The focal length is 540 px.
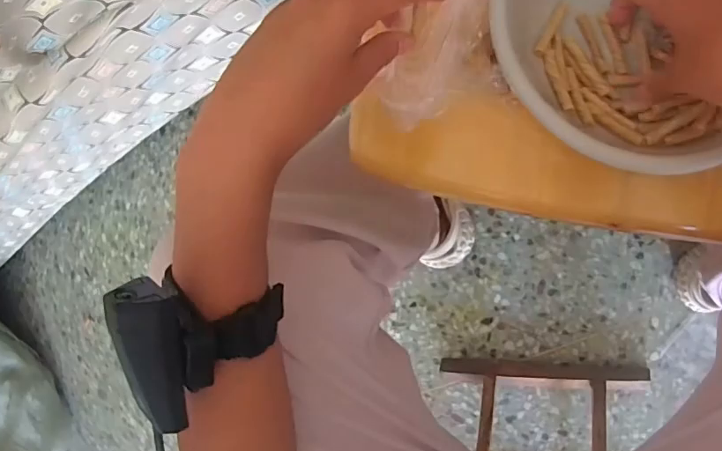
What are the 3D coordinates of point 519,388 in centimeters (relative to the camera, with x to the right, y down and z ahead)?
(23.6, 25.5, 78.7)

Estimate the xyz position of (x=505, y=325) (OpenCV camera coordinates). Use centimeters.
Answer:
(21.7, 15.6, 80.0)

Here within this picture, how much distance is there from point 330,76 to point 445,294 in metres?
0.61

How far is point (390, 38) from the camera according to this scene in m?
0.31

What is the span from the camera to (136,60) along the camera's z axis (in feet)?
2.12

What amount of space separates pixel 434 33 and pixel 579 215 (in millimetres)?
156

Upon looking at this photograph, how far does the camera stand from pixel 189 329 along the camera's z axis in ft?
0.79

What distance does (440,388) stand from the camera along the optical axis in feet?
2.76

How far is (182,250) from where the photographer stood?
0.866 ft

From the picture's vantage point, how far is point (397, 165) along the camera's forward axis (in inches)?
15.14

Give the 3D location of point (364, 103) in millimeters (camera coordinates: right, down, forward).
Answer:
(1, -88, 388)

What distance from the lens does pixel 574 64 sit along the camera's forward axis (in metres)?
0.32

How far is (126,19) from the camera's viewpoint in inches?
21.46

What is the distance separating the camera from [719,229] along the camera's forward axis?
1.033 feet
